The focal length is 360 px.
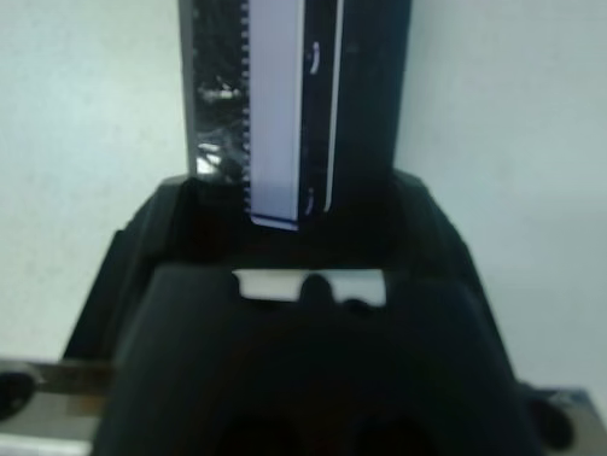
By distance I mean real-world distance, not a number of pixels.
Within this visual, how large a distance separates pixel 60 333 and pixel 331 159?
115mm

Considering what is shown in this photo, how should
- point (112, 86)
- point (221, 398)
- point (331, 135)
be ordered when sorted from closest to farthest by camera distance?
1. point (221, 398)
2. point (331, 135)
3. point (112, 86)

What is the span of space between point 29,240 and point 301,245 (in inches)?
4.03

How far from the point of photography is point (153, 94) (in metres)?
0.127

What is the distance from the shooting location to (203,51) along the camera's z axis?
3.31 inches

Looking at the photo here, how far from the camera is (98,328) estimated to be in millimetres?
62

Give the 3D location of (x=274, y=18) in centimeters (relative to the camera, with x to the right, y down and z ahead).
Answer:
(-0.7, -4.8, 7.8)

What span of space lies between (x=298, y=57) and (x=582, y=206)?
0.410ft

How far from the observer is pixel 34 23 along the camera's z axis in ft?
0.400

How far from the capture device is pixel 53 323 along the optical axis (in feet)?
0.415

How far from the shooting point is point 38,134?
124 mm

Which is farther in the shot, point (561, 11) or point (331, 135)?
point (561, 11)

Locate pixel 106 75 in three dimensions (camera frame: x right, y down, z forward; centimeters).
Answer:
(-7.2, -5.6, 12.6)

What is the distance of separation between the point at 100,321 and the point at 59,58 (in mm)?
113

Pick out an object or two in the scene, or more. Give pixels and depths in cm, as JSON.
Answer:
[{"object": "lid", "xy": [284, 63], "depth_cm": 8.1}]

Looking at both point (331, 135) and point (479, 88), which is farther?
point (479, 88)

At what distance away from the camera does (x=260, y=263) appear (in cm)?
10.2

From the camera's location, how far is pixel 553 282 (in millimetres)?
138
